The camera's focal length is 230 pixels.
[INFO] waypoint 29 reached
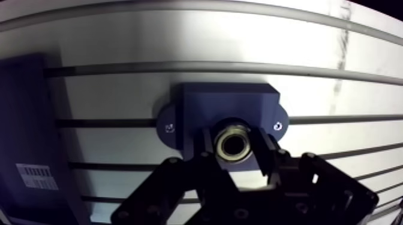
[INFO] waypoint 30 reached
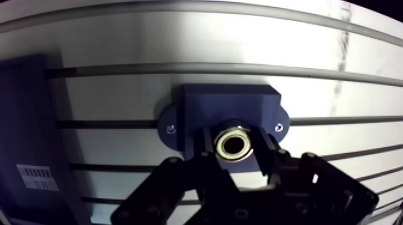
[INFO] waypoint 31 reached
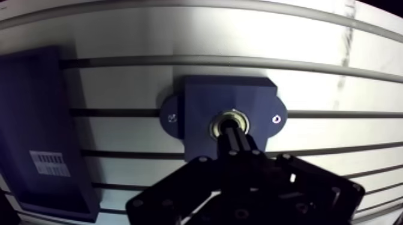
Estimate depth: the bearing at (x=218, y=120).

Depth: 18.5 centimetres.

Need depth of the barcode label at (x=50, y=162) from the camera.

The camera is 23.1 centimetres from the barcode label at (x=50, y=162).

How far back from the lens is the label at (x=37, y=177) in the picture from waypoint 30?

Estimated at 21.1 centimetres.

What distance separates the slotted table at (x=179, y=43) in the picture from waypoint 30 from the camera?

Looks like 17.1 centimetres.

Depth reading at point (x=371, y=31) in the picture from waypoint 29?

17.7 centimetres or so.

